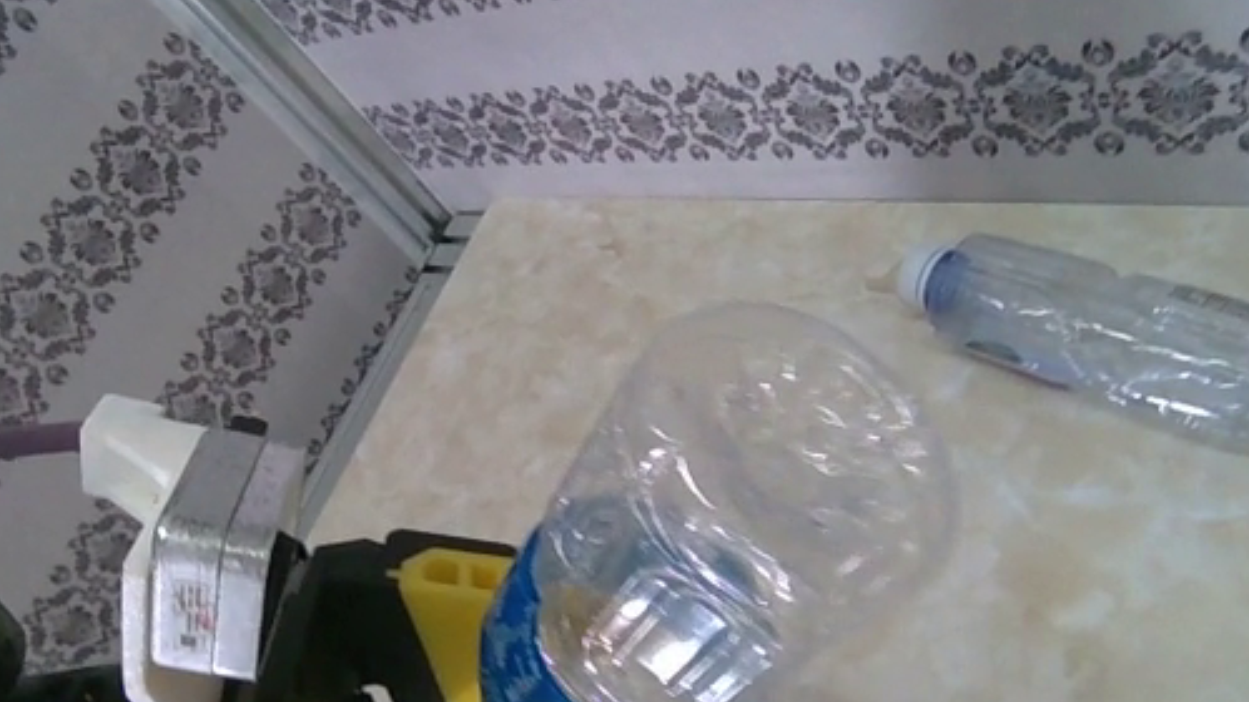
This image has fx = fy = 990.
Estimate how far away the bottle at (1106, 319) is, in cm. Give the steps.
True size ~ 5.2 cm
Endpoints: (1085, 392), (1119, 277)
Size in pixels = sqrt((1119 - 1085)**2 + (392 - 277)**2) = 120 px
Distance from the camera = focal length * true size / size in pixels = 990 * 5.2 / 120 = 42.9 cm
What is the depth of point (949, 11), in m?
0.45
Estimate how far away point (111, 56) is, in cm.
65.0
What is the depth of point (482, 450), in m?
0.67
